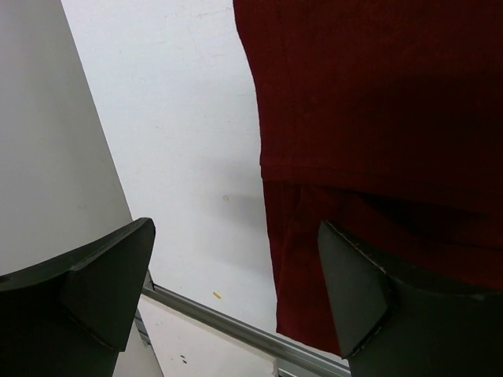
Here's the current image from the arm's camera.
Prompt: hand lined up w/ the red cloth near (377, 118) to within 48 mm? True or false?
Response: false

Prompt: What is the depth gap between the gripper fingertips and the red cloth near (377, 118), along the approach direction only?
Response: The remaining forward travel before the fingers are even with the red cloth near (377, 118) is 2.7 cm.

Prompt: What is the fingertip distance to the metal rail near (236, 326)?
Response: Straight-line range from the fingertips to the metal rail near (236, 326): 17.3 cm.

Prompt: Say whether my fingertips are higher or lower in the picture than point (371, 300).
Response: In the picture, the fingertips appear higher than point (371, 300).

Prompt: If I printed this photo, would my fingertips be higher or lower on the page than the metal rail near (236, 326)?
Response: In the photo, the fingertips appear higher than the metal rail near (236, 326).

